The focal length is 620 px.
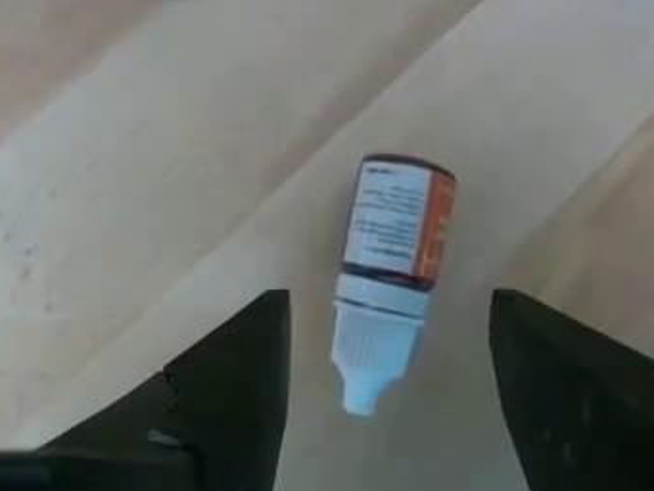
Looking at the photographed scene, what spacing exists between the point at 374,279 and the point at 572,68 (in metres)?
0.065

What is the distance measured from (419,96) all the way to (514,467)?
79 mm

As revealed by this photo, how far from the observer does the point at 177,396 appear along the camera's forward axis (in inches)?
2.76

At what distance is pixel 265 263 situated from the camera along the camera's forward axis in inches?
5.09

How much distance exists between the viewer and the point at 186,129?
13.0 cm

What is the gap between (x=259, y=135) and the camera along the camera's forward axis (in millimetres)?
131

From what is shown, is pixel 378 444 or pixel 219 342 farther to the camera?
pixel 378 444

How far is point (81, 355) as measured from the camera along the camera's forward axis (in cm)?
12.8

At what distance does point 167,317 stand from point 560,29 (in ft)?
0.340

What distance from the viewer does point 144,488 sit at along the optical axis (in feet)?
0.156

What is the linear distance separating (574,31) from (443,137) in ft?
0.124

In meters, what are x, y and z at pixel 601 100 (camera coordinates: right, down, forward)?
(0.059, -0.031, 0.132)

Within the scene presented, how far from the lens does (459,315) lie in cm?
12.9

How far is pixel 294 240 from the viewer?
13.0 centimetres

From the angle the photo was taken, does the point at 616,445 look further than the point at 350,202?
No

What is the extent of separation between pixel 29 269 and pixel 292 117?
0.062 metres

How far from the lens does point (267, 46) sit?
132 mm

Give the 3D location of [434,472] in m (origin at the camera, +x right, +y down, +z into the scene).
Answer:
(0.022, 0.046, 0.128)

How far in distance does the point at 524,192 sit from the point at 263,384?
75 millimetres

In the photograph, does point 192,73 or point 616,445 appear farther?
point 192,73

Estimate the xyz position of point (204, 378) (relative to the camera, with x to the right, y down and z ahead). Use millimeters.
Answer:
(-14, 16, 74)
